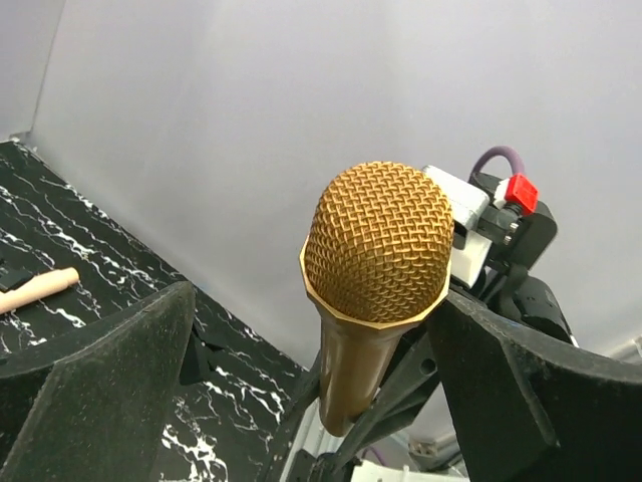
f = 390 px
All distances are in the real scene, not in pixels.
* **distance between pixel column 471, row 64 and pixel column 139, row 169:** 57 cm
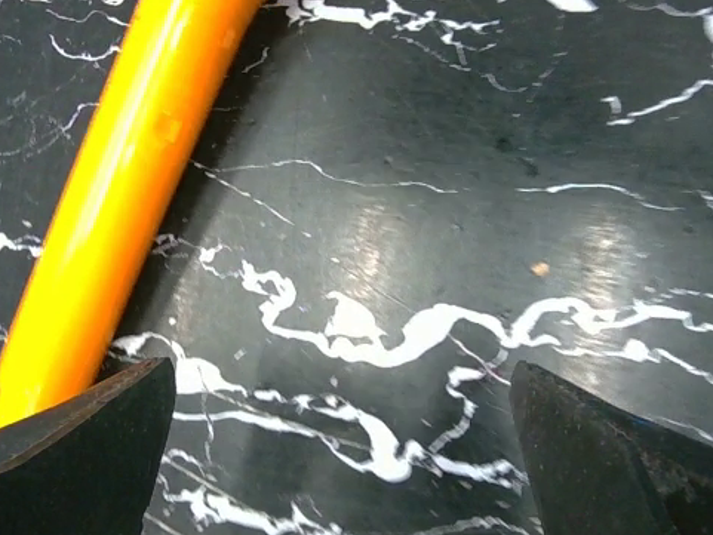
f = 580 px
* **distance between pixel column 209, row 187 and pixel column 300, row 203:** 4 cm
